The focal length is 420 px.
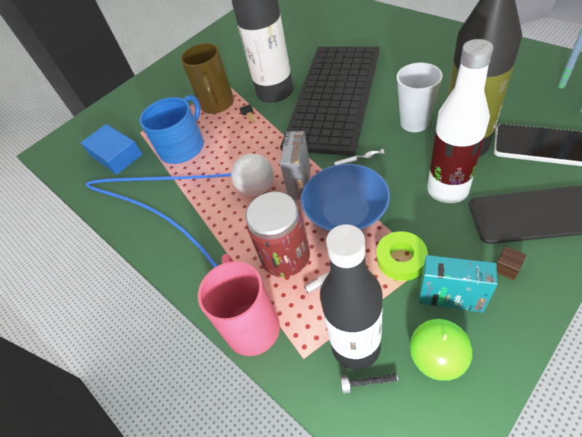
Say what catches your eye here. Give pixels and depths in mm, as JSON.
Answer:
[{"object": "block", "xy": [111, 148], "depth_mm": 758}, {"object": "ball", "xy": [252, 175], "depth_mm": 631}, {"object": "keyboard", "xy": [335, 99], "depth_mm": 769}, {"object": "bowl", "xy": [345, 197], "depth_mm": 646}]

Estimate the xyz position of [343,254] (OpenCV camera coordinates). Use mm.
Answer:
(40, 28, 322)

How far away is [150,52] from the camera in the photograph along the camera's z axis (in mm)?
2437

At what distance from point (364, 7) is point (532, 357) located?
82.8 centimetres

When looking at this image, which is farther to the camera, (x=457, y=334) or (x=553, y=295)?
(x=553, y=295)

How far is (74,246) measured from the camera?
64.48 inches

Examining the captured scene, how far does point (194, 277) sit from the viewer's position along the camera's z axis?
0.607m

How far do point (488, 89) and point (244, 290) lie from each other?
413 mm

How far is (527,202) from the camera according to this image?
1.917 feet

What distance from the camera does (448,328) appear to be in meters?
0.448

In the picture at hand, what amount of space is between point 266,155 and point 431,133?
281 millimetres

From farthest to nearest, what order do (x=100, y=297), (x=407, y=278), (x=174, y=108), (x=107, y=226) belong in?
(x=100, y=297), (x=174, y=108), (x=107, y=226), (x=407, y=278)

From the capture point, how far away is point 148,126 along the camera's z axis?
29.52 inches

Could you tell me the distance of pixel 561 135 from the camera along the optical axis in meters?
0.645

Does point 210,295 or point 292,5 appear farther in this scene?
point 292,5

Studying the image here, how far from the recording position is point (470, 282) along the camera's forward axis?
462 mm

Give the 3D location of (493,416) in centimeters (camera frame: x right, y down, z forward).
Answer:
(21.4, 21.0, 44.3)

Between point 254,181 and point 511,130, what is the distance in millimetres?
417
